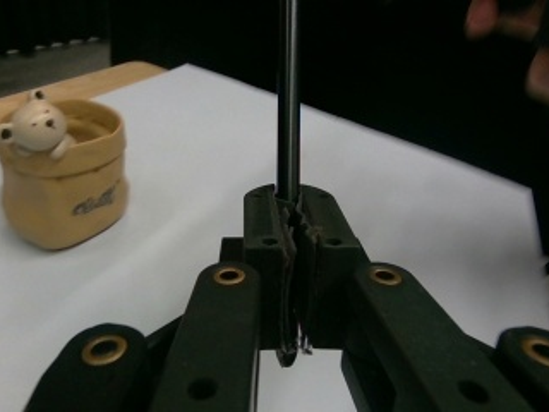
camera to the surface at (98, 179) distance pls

23.8 cm

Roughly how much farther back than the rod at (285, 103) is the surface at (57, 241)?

12.8 cm

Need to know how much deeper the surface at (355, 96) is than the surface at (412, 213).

42.5 cm

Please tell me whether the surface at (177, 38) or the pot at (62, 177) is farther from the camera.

The surface at (177, 38)

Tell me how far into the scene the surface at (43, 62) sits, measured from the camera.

197.9 cm

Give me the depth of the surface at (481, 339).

27.3 cm

